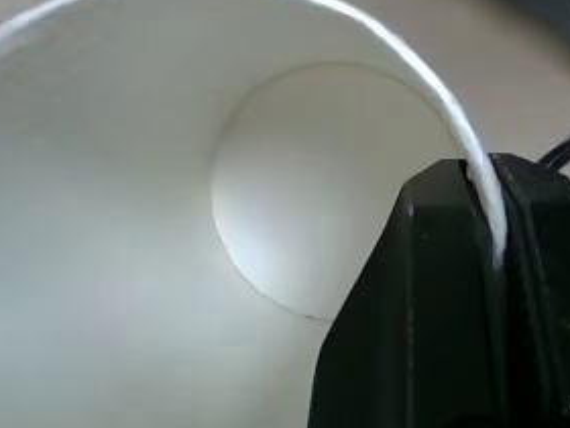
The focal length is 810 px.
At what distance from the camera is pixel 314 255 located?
152mm

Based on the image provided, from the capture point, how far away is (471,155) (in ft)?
0.261

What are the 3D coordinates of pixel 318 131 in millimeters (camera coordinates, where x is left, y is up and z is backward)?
(-6, 15, -143)

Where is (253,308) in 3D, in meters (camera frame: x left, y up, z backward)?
(0.005, -0.017, -0.154)

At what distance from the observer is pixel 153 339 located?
13.9 centimetres

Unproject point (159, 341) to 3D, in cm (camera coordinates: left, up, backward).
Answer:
(2.0, -2.1, -13.9)

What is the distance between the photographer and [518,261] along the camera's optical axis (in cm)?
7.0

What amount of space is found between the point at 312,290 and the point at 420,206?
79mm

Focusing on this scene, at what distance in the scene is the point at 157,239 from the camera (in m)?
0.145

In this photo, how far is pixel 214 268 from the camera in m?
0.153

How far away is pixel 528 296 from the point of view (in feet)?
0.216

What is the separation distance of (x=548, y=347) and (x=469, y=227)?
0.016 metres

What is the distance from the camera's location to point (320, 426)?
6.4cm

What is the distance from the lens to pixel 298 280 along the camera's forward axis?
15.4 centimetres
